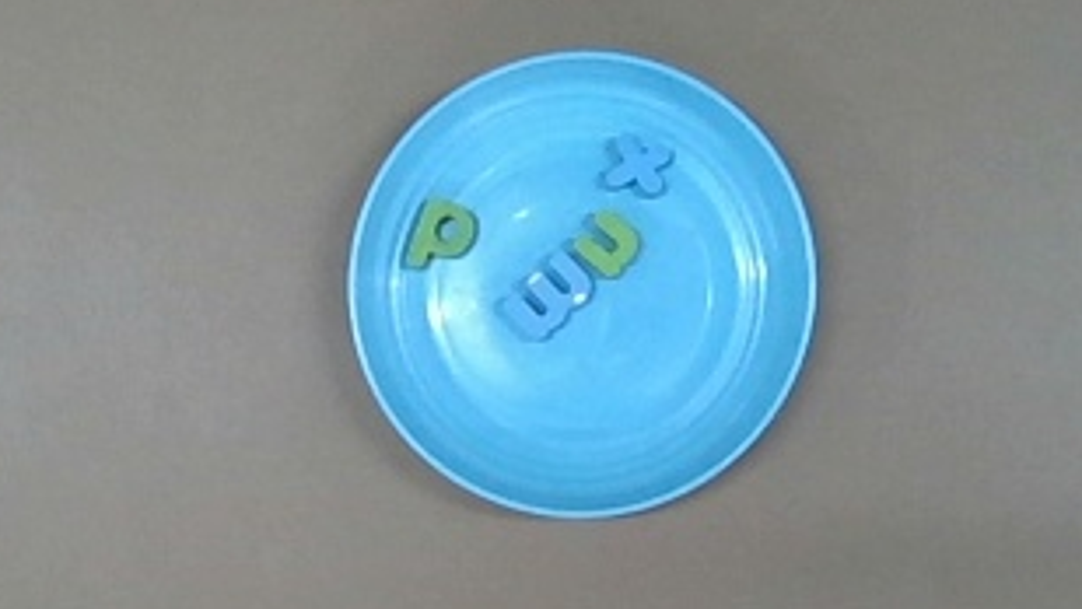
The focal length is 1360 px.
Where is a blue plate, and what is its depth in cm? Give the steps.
Position in the image: (677, 432)
Edges: (348, 285), (817, 285)
Span in pixels = 817 − 348 = 469 px
Actual span ≈ 20.3 cm
Distance from the camera = focal length × actual span / span in pixels = 1360 × 20.3 / 469 = 58.9 cm
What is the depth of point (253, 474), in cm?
62.6
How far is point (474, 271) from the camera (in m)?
0.61
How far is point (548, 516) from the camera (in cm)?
61.7
